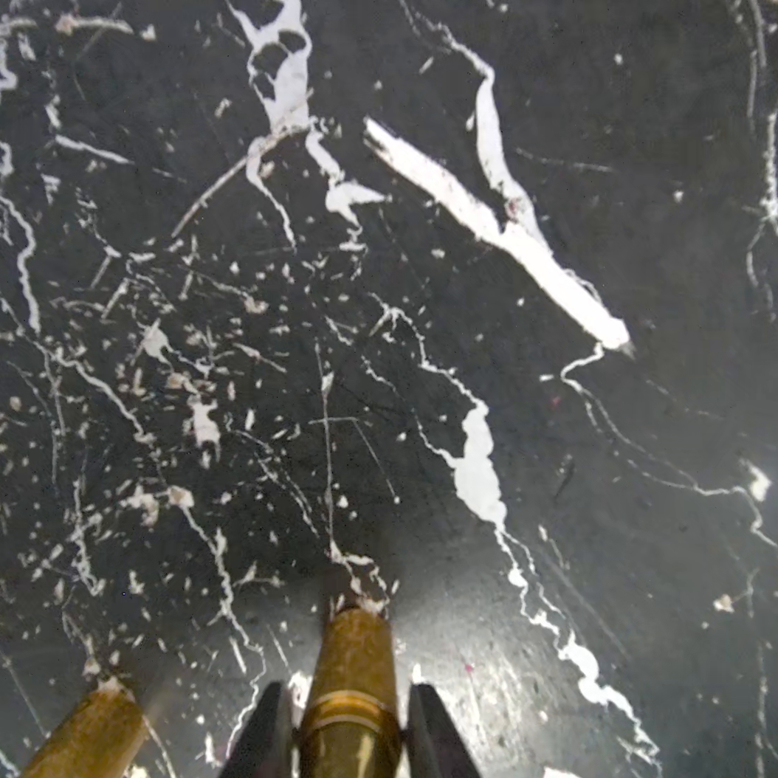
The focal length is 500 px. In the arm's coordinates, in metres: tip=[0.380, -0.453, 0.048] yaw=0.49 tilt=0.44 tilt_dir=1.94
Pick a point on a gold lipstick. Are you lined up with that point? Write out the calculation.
Gold lipstick: pixel (349, 736)
Spot straight below the gripper: (356, 712)
Gap right in the picture ≈ -0.002 m
Gap up in the picture ≈ 0.003 m
Picture right, in the arm's axes = (cos(yaw), sin(yaw)) = (cos(0.49), sin(0.49)) = (0.882, 0.471)
Picture up, in the arm's axes = (-sin(yaw), cos(yaw)) = (-0.471, 0.882)
Move = gap right × picture right + gap up × picture up = -0.002 × (0.882, 0.471) + 0.003 × (-0.471, 0.882) = (-0.003, 0.002) m
Goal = tip + move = (0.380, -0.453) + (-0.003, 0.002) = (0.377, -0.451) m
Length of the move = √((-0.003)² + 0.002²) = 0.004 m
Lined up (within 0.02 m)? 0.004 < 0.02, so yes
